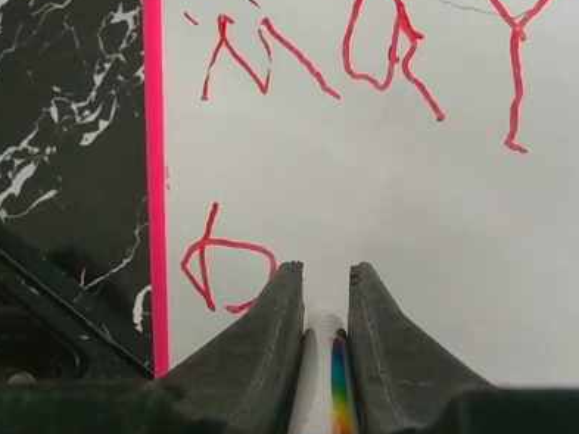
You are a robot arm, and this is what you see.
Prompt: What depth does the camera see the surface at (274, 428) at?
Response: Estimated at 76 millimetres.

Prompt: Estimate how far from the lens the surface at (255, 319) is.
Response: Somewhere near 106 millimetres.

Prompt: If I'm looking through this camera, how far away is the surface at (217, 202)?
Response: That's 208 millimetres.

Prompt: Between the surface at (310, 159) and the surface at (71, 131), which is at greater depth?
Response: I'd go with the surface at (71, 131).

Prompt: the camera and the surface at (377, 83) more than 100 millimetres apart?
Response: yes

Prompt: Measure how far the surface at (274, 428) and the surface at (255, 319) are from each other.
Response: It comes to 31 millimetres.

